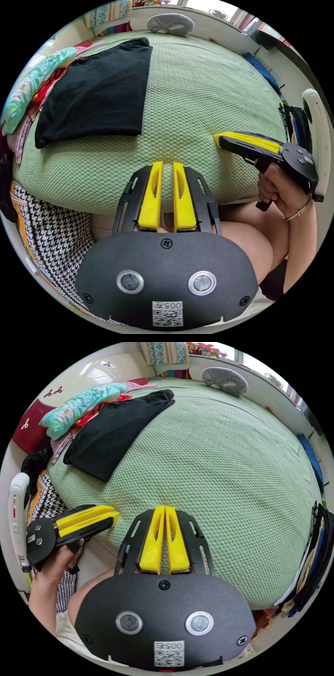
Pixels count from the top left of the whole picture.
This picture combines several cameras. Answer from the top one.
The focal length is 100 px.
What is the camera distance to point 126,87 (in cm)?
13.6

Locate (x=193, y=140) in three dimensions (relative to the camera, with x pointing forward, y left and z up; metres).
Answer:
(0.176, -0.046, 0.055)

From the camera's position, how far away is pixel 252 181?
19.7 centimetres

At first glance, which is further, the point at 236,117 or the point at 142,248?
the point at 236,117

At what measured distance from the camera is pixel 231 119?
0.195m

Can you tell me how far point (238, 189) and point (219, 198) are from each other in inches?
2.24

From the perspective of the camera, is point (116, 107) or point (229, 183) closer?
point (116, 107)

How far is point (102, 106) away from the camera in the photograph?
0.127m

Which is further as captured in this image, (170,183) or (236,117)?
(236,117)

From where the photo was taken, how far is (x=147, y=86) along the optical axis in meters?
0.167

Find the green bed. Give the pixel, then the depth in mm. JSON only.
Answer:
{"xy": [195, 104], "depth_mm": 185}

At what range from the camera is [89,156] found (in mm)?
144

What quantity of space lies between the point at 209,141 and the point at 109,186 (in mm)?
206

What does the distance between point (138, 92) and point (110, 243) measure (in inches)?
8.53

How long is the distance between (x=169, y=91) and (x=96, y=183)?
0.241 m

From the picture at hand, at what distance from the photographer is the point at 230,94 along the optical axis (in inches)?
8.34

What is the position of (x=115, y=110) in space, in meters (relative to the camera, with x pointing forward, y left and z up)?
(0.136, 0.092, 0.101)

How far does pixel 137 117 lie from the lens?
0.488 ft

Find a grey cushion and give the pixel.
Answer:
(171, 23)

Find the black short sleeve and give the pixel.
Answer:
[93,94]
